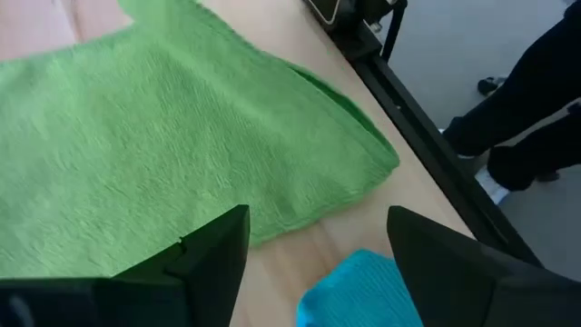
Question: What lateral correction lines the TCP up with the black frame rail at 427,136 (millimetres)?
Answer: right by 62 mm

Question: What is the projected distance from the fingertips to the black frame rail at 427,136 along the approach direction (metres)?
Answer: 0.058 m

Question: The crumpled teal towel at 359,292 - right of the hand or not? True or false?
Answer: true

